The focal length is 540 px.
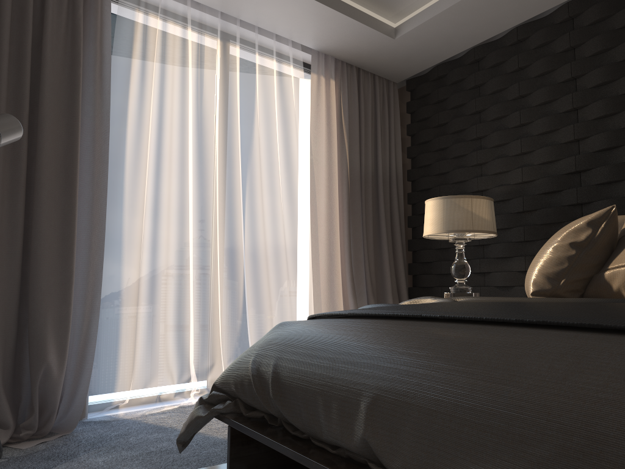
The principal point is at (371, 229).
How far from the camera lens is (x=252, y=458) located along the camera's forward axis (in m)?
1.77

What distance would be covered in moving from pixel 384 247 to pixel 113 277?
205 cm

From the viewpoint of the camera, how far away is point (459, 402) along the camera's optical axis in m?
1.03

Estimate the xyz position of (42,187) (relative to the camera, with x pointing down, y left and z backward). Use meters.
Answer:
(-0.20, 1.60, -2.61)

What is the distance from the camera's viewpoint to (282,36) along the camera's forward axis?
153 inches

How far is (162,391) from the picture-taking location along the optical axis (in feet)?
10.2

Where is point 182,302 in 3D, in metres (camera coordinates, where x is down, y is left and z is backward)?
(0.44, 1.13, -3.19)

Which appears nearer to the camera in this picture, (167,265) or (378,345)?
(378,345)

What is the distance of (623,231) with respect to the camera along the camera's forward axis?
83.1 inches

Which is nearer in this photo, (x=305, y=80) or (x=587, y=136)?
(x=587, y=136)

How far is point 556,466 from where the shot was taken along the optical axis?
83 cm

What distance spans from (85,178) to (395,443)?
2.40 metres

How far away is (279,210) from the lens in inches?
148

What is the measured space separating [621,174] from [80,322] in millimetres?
3011

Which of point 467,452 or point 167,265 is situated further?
point 167,265

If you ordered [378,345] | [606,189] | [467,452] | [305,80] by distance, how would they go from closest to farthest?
1. [467,452]
2. [378,345]
3. [606,189]
4. [305,80]

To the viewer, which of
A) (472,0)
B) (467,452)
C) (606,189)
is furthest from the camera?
(472,0)

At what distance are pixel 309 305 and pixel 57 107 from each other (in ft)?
6.65

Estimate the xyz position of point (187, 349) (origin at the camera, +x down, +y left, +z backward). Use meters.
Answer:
(0.71, 1.09, -3.17)

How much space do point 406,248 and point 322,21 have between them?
198 cm

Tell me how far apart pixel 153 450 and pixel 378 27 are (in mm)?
2986

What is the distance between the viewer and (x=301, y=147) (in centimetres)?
401

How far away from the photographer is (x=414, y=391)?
1130 mm
